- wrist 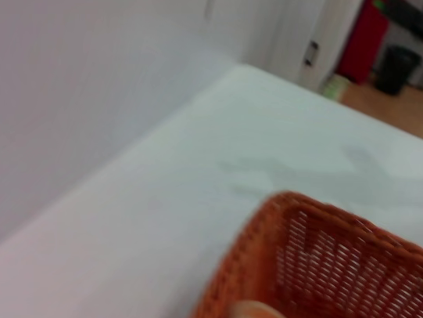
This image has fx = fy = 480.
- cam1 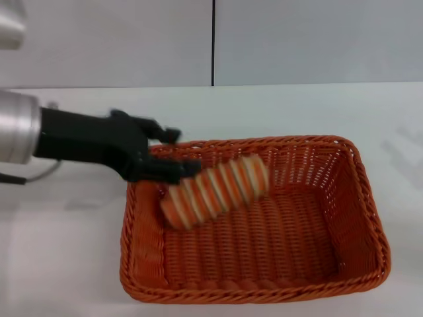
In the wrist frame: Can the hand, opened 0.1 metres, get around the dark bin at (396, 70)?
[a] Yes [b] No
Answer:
b
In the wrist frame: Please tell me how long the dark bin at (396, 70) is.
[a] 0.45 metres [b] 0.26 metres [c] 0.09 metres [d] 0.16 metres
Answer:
b
